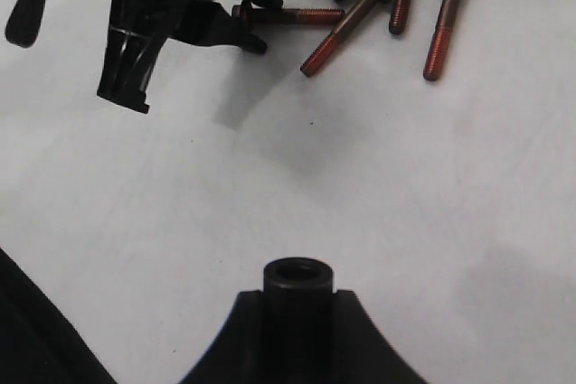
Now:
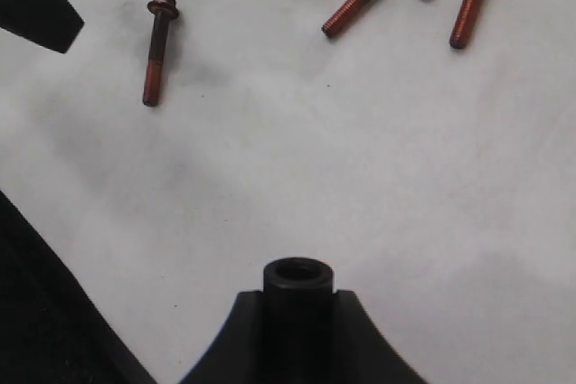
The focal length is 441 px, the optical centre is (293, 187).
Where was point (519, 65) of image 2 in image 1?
[491, 94]
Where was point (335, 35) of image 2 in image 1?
[314, 74]
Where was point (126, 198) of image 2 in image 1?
[117, 244]
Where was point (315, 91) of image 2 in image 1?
[297, 129]
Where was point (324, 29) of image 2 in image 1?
[302, 69]
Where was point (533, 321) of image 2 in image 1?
[525, 345]
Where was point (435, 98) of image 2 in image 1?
[413, 129]
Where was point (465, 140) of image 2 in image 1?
[445, 169]
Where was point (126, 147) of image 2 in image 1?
[115, 194]
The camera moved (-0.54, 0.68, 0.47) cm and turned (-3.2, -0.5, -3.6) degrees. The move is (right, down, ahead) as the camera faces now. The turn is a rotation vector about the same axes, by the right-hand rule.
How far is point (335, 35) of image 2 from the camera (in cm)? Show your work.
Same point in image 1: (314, 74)
Lens distortion: small
With the camera's turn undone = (314, 74) rotated by (3.2, 0.5, 3.6) degrees = (326, 49)
Parallax in y = 49 - 35 = 14 px
Pixels from centre = 49 - 187 = -138 px
Depth = (focal length · move down - pixels from centre · move ahead) / parallax = (441 · 0.68 - (-138) · 0.47) / 14 = (299.88 - (-64.86)) / 14 = 364.74 / 14 = 26.1 cm
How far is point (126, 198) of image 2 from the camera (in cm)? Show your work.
Same point in image 1: (117, 244)
Lens distortion: small
With the camera's turn undone = (117, 244) rotated by (3.2, 0.5, 3.6) degrees = (120, 208)
Parallax in y = 208 - 198 = 10 px
Pixels from centre = 208 - 187 = 21 px
Depth = (focal length · move down - pixels from centre · move ahead) / parallax = (441 · 0.68 - 21 · 0.47) / 10 = (299.88 - 9.87) / 10 = 290.01 / 10 = 29.0 cm
